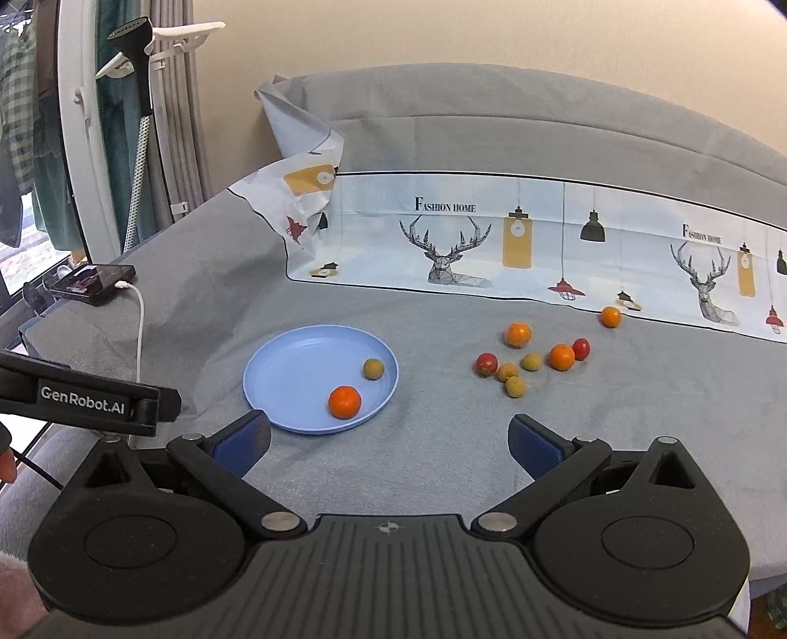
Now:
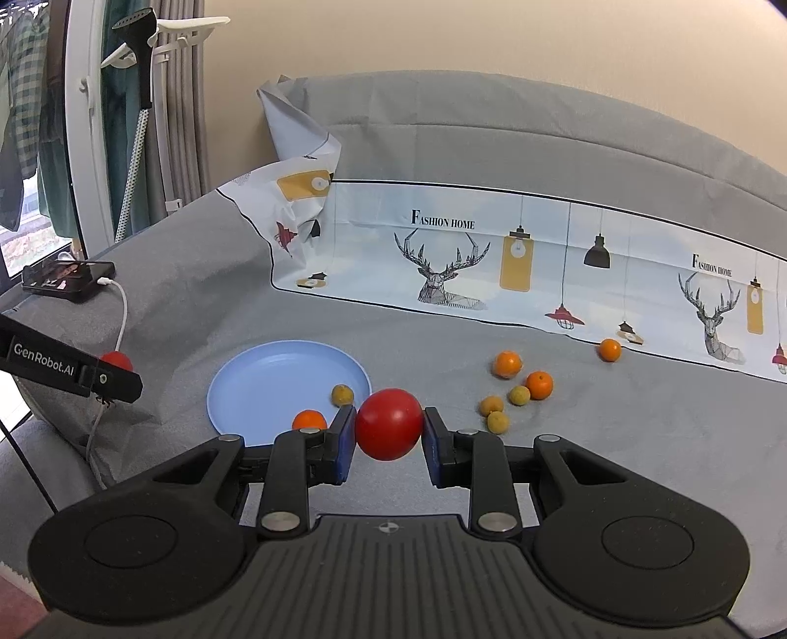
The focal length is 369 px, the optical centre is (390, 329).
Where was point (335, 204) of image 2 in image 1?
[341, 196]
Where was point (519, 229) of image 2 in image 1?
[518, 209]
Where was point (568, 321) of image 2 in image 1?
[569, 293]
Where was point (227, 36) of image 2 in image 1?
[219, 39]
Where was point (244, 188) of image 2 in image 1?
[254, 186]
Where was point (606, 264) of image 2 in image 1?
[601, 238]
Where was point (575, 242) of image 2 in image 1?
[571, 219]
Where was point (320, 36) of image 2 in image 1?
[312, 35]
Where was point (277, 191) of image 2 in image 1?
[284, 187]
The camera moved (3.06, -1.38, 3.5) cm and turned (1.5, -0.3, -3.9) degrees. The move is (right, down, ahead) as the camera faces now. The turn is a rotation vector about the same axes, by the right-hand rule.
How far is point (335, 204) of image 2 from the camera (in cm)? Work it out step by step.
Match in image 1: (341, 196)
Lens distortion: small
Without the rotation = (341, 196) rotated by (-1.5, 0.3, 3.9) degrees = (352, 204)
Parallax in x = 352 - 335 = 17 px
Pixels from centre = 352 - 390 = -38 px
Depth = (focal length * move right - pixels from centre * move ahead) / parallax = (369 * 3.06 - (-38) * 3.5) / 17 = (1129.14 - (-133)) / 17 = 1262.14 / 17 = 74.2 cm
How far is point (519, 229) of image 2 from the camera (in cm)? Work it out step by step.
Match in image 1: (518, 209)
Lens distortion: too large to triangulate
Estimated depth ~ 65.9 cm
